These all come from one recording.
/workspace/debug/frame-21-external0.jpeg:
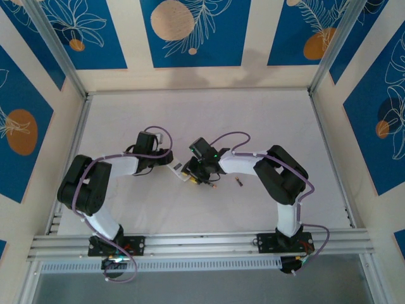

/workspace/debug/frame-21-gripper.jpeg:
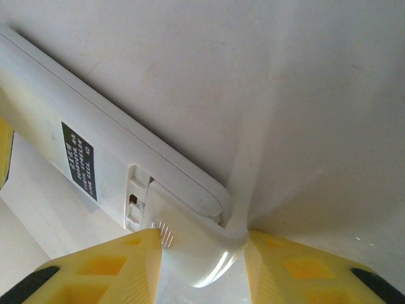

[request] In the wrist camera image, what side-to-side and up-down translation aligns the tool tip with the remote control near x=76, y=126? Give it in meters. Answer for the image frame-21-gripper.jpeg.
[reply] left by 0.045 metres, up by 0.041 metres
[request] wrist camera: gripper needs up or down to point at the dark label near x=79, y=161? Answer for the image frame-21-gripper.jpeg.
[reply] up
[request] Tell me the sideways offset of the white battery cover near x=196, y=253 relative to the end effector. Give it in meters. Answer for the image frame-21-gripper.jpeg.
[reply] left by 0.003 metres
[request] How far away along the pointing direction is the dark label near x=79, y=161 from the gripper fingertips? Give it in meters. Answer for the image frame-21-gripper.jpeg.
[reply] about 0.017 metres
